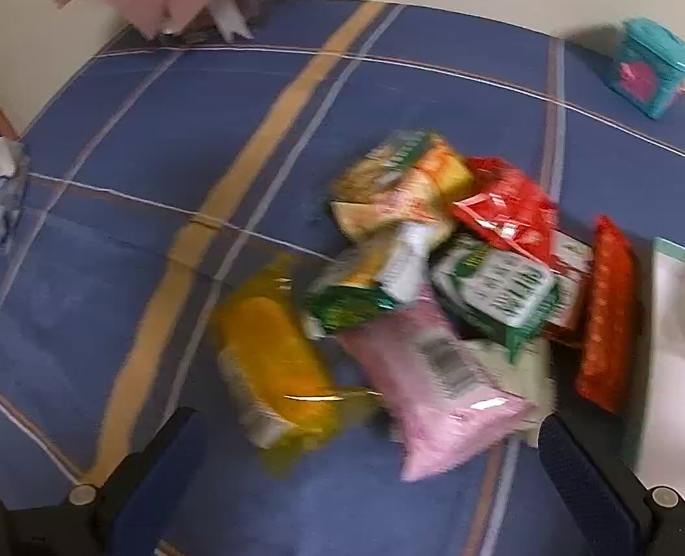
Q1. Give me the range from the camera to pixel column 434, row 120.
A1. 304 mm

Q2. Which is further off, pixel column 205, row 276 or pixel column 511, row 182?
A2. pixel column 205, row 276

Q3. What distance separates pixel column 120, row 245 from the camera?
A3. 279 mm

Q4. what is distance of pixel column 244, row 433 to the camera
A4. 210 mm

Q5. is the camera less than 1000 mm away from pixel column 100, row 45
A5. yes

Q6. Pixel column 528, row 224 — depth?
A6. 208 mm

